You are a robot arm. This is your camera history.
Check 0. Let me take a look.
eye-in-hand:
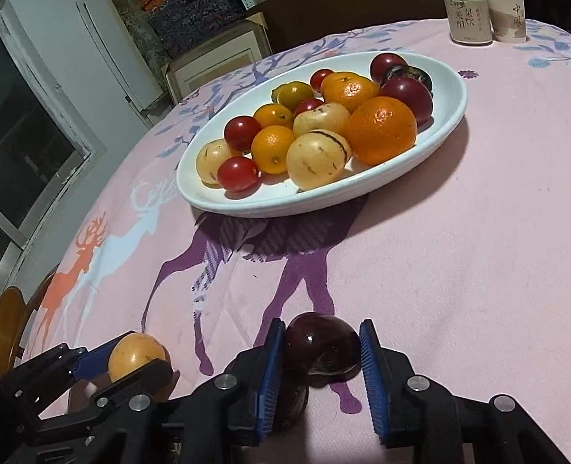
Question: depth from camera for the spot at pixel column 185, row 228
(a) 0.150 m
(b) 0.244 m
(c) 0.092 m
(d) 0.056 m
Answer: (b)

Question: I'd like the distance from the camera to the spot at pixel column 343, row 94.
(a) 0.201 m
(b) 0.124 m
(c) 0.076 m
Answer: (a)

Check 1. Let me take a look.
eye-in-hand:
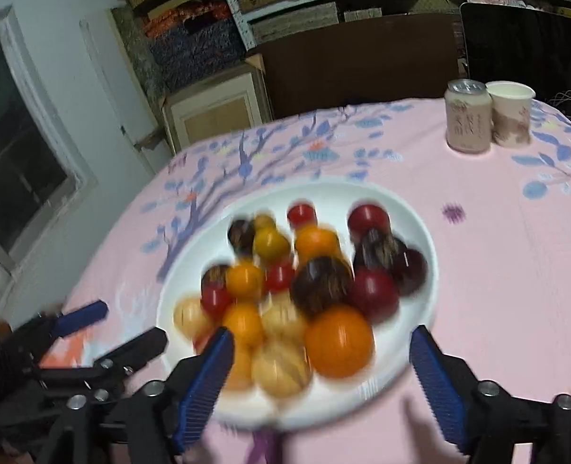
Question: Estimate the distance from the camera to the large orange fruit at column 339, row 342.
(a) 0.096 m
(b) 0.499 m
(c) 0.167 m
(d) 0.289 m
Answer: (c)

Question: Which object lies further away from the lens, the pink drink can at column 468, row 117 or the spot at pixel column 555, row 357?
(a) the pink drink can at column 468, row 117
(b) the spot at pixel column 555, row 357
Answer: (a)

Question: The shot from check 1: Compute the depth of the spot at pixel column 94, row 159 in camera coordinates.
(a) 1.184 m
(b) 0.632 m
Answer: (a)

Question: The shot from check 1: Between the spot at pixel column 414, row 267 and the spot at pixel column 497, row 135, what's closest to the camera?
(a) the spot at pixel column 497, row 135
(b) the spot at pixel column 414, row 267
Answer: (b)

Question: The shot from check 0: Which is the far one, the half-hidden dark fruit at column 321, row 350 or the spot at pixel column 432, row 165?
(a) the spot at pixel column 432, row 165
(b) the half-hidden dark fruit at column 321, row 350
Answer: (a)

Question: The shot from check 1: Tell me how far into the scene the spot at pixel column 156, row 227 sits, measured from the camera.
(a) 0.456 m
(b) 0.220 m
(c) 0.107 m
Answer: (a)

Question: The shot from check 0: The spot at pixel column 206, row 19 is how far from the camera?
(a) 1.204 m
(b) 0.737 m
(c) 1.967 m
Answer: (a)

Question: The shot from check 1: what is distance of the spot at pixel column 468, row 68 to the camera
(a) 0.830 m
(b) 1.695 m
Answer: (a)

